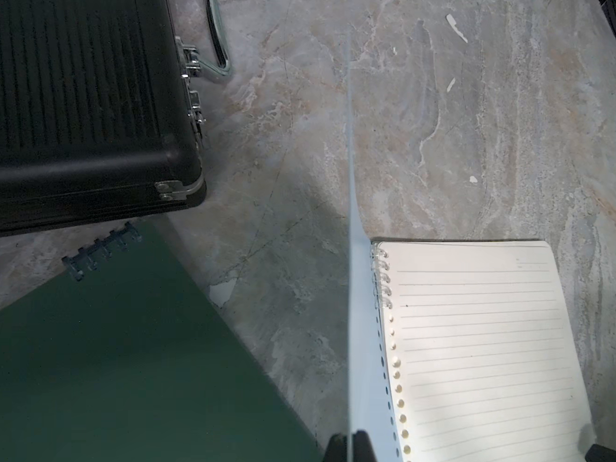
(1) Reading the camera's view from left to right, is the gripper reached after the dark green notebook at (98, 417)?
Solution: yes
(2) Coming at the dark green notebook at (98, 417) from the same side as the beige notebook at (490, 400): is that the right or left in the camera image?
Solution: right
